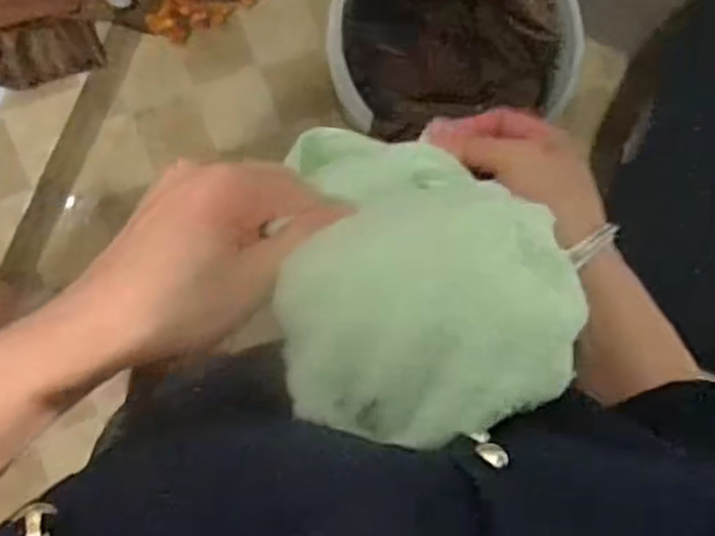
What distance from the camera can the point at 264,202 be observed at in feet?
1.124

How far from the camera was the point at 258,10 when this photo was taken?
1.314m

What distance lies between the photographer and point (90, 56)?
42.48 inches

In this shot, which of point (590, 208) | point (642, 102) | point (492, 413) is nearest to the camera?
point (492, 413)

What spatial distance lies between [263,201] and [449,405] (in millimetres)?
115

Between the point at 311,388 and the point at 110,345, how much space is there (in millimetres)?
80

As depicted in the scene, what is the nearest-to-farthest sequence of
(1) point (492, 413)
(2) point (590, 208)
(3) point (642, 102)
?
1. (1) point (492, 413)
2. (2) point (590, 208)
3. (3) point (642, 102)

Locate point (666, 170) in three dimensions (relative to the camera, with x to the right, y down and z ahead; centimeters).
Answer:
(36.4, -11.4, 92.6)

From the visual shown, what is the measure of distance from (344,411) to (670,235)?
0.698m

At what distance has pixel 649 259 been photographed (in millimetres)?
945

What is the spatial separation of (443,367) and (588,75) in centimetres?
108.4

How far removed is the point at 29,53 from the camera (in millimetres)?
1035

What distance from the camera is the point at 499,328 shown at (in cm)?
30.5

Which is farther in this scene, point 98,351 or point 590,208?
point 590,208

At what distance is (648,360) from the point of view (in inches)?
14.40

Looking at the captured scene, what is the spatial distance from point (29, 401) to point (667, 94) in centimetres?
82.9

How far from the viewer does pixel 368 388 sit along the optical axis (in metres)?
0.316

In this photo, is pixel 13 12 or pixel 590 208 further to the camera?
pixel 13 12

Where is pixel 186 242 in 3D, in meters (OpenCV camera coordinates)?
(-0.068, -0.010, 0.329)

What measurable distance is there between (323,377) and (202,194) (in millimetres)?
90

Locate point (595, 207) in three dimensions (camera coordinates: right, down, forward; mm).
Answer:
(123, -31, 406)

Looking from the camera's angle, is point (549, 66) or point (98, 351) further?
point (549, 66)

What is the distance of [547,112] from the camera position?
1.010 m
